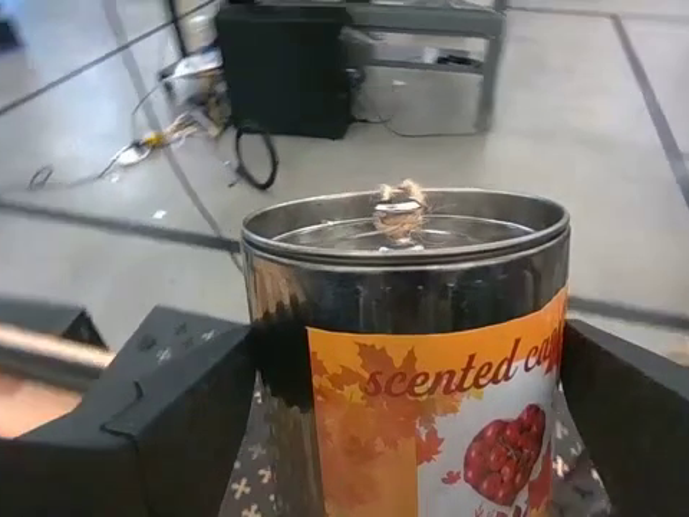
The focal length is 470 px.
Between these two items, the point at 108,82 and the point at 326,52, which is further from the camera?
the point at 108,82

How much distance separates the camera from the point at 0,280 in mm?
1761

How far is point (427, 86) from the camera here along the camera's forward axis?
2.831 meters

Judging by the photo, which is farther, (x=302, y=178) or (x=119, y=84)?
(x=119, y=84)

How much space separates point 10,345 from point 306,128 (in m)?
2.123

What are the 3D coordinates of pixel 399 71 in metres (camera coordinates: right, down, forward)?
(0.337, -1.132, 2.808)

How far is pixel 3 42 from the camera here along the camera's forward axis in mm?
3587

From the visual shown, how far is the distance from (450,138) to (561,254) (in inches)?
94.70

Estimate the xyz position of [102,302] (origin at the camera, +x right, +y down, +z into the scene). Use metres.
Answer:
(-0.840, 0.153, 1.654)

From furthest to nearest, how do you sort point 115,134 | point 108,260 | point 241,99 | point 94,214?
point 115,134
point 241,99
point 94,214
point 108,260

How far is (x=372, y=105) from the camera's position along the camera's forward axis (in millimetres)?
2602

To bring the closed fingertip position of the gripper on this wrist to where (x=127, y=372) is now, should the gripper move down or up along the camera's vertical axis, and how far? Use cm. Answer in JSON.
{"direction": "down", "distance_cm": 3.5}

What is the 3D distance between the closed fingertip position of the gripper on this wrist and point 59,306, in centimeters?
101.2

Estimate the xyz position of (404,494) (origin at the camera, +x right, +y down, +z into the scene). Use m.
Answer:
(0.011, 0.045, 0.087)

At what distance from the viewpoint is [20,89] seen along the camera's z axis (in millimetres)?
3053

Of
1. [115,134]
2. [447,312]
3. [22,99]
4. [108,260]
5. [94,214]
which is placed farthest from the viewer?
[22,99]

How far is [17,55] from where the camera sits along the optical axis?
3.511 metres

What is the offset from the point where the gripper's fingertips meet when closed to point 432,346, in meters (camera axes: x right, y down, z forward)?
(0.000, -0.004, -0.028)

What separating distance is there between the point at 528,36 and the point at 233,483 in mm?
3980

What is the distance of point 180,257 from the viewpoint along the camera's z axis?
180.8 centimetres

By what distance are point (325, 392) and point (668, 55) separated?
13.209 feet

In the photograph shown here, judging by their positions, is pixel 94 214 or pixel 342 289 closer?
pixel 342 289

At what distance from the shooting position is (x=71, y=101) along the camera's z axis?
9.542 feet

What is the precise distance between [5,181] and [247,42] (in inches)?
52.26

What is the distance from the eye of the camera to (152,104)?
2.833 metres

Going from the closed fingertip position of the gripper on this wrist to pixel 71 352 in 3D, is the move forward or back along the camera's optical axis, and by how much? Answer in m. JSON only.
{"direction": "forward", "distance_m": 0.283}

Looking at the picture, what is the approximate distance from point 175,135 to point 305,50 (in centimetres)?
87.0
